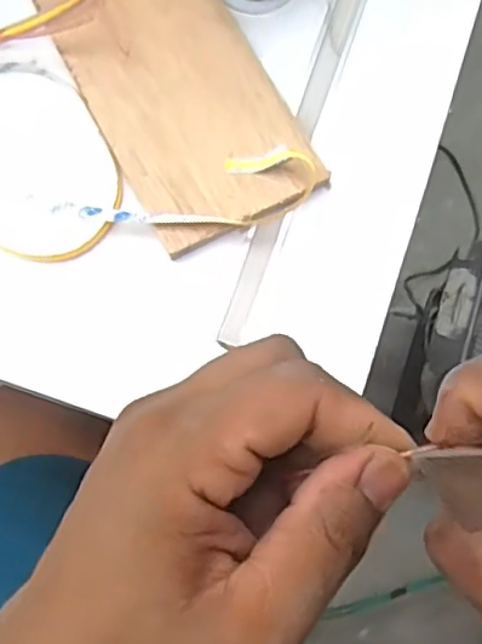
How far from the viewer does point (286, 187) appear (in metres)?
0.37

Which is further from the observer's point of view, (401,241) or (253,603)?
(401,241)

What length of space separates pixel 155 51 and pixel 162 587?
0.990 feet

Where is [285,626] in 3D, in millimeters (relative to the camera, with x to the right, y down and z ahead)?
(11, 78, 179)

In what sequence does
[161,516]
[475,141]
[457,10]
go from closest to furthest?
[161,516]
[457,10]
[475,141]

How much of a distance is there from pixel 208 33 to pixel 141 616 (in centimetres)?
31.8

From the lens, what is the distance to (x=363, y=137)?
38.2cm

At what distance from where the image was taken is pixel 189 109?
37.5 cm

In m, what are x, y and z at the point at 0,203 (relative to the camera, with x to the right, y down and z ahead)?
(-0.127, -0.062, 0.370)

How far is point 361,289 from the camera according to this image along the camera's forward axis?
36.4 centimetres

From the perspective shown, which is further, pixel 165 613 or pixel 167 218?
pixel 167 218

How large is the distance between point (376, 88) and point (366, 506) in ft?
0.89

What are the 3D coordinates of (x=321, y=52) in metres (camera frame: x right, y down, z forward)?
(0.046, -0.153, 0.399)

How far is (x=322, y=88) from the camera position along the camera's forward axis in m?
0.39

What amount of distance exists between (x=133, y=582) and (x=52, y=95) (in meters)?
0.30

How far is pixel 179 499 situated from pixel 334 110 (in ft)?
0.89

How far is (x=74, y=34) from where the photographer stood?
1.288ft

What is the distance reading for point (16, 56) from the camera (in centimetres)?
40.0

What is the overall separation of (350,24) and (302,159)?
96 mm

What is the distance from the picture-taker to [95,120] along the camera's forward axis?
0.38 metres

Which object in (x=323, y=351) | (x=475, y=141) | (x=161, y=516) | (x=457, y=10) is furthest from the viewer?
(x=475, y=141)

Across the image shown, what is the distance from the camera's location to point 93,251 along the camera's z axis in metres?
0.37
